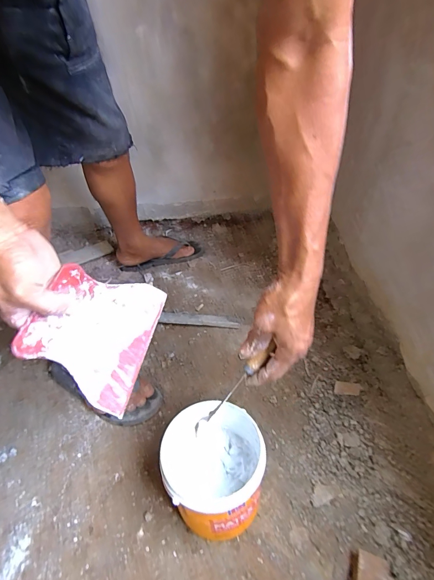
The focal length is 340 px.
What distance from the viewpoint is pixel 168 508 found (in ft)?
1.923

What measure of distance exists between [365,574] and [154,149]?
3.527 feet

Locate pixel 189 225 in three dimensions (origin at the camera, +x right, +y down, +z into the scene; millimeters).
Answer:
(-102, -234, 1252)

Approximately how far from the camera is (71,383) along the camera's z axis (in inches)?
29.76

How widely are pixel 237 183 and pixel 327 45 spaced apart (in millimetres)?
883

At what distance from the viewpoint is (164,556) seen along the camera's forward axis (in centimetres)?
53.8

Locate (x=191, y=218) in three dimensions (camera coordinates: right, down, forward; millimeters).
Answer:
(-91, -260, 1239)

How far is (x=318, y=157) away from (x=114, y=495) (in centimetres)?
62.4

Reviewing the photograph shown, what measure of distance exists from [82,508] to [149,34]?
104.9 centimetres

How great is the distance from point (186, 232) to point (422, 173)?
786 millimetres

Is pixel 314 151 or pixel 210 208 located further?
pixel 210 208

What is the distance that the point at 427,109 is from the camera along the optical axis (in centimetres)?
61.2

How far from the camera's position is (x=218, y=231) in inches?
49.08

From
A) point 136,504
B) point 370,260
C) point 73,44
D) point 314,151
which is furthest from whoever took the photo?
point 370,260

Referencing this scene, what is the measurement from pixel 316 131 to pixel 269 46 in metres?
0.084

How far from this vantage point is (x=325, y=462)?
63.6cm

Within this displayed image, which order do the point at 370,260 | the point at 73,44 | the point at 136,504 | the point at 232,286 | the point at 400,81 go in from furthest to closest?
1. the point at 232,286
2. the point at 370,260
3. the point at 400,81
4. the point at 136,504
5. the point at 73,44

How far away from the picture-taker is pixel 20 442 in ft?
2.202

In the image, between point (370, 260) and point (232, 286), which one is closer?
point (370, 260)

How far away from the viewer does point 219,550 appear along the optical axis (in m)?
0.539

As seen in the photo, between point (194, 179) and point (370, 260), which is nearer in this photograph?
point (370, 260)

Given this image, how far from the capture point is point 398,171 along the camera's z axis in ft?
2.298

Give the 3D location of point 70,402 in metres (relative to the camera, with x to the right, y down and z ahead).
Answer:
(-0.313, 0.239, 0.731)
